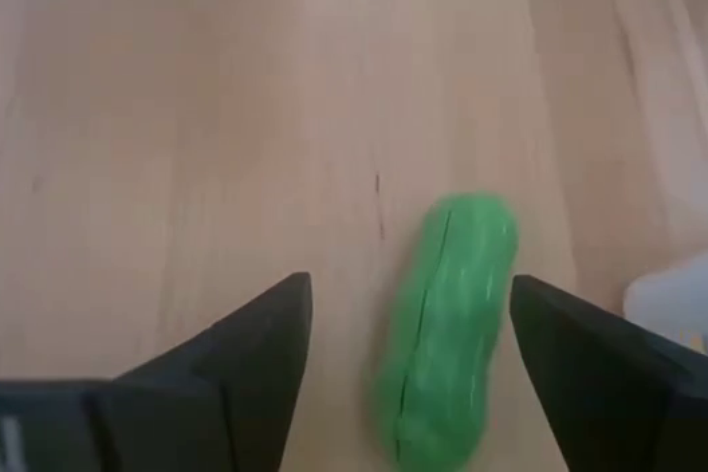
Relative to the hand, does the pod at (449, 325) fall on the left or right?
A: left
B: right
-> B
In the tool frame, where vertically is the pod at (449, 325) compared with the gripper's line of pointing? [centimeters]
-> 1 cm down.
